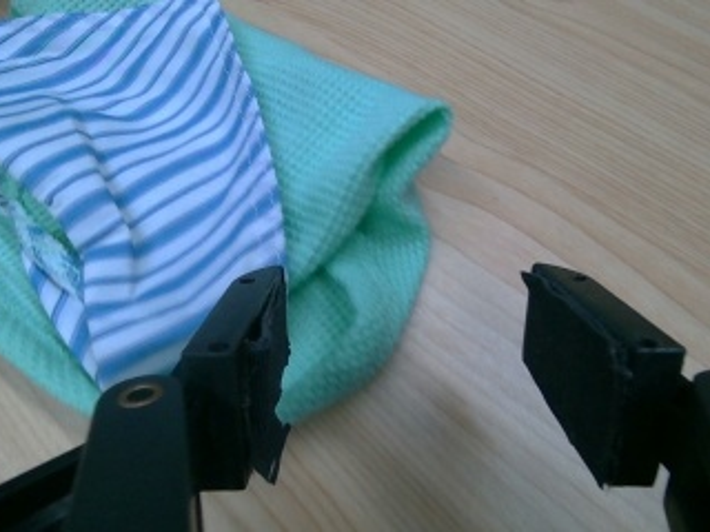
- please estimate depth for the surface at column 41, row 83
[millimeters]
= 152
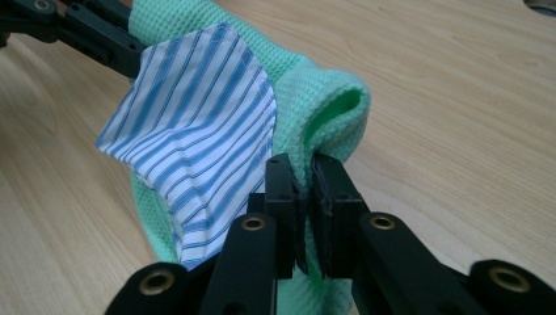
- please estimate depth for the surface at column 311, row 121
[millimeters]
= 96
